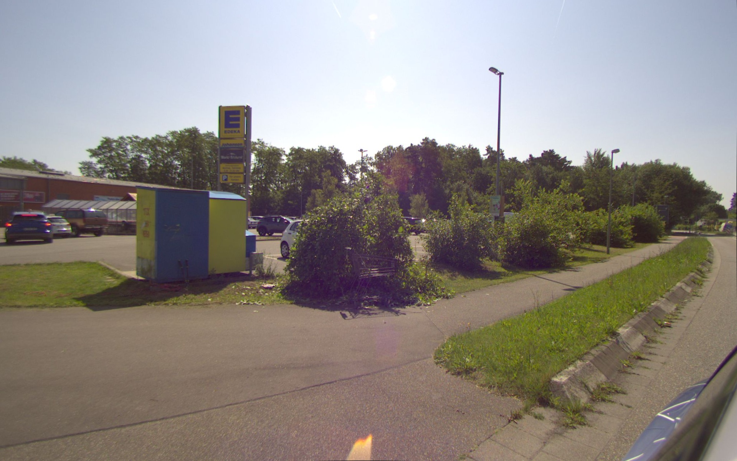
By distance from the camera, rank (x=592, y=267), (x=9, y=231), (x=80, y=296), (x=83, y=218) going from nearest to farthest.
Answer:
1. (x=80, y=296)
2. (x=592, y=267)
3. (x=9, y=231)
4. (x=83, y=218)

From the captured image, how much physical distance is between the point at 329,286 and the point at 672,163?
318ft

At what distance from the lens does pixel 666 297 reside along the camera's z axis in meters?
7.33

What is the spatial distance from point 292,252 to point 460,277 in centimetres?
592

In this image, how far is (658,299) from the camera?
7044 mm

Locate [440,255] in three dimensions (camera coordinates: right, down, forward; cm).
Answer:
(309, 114, 1532)

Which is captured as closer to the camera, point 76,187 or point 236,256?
point 236,256

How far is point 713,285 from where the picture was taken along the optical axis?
31.7ft

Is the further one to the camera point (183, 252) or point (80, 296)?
point (183, 252)

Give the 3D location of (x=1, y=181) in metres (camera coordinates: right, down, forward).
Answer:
(-33.57, -4.02, 35.33)

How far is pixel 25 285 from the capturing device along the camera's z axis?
320 inches

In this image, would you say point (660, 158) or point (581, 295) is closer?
point (581, 295)

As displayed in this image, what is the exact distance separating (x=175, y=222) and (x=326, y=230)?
3362mm

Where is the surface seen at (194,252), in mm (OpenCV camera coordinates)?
(-3933, 583, 8851)

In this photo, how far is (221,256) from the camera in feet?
31.7

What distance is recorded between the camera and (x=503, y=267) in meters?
15.0

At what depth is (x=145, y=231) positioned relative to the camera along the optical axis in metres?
8.81

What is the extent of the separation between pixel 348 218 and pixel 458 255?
6.46 meters

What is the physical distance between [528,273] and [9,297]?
538 inches

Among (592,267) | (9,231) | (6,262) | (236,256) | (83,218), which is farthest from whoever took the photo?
(83,218)

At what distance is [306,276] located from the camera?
8978 mm

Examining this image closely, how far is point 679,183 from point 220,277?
93.7 meters

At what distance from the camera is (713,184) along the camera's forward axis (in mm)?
74818
